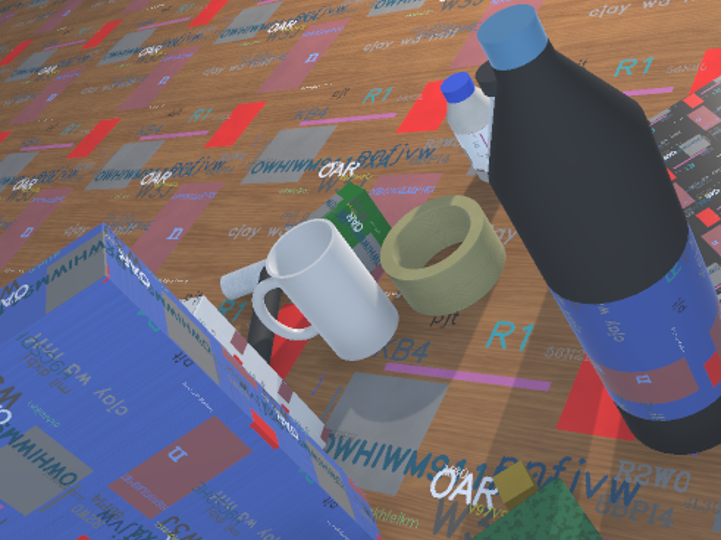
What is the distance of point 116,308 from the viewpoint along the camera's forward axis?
18.72 inches

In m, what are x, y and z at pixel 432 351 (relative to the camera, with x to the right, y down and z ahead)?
(0.061, 0.068, 0.750)

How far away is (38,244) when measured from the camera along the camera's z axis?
129.6 centimetres

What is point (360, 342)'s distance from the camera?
775 millimetres

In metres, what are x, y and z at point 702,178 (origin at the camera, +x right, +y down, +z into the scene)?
(0.280, -0.075, 0.708)

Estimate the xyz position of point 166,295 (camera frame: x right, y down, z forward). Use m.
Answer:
(-0.112, 0.015, 0.535)

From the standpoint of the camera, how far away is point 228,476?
0.557m

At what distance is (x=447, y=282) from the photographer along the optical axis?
74.4 cm

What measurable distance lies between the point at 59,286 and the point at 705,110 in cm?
55.8

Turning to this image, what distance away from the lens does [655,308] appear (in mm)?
478

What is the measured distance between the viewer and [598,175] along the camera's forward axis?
1.386 ft

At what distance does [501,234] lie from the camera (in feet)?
2.644

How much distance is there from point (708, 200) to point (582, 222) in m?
0.303

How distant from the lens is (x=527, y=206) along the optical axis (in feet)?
1.448
